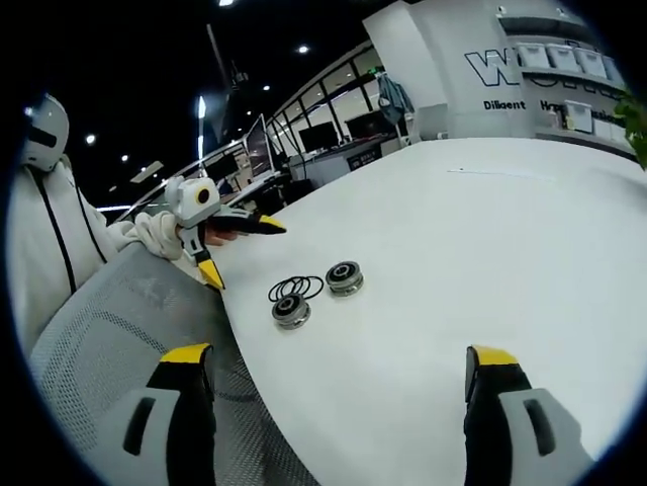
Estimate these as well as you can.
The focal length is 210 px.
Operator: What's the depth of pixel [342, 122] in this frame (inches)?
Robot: 143.1 in
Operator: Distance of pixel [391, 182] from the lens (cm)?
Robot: 53.6 cm
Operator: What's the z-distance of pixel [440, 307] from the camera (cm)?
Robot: 17.2 cm
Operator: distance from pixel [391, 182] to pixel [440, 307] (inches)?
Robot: 17.1 in
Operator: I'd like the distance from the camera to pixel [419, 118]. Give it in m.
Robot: 1.979 m
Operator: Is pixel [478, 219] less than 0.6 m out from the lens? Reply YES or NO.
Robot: YES
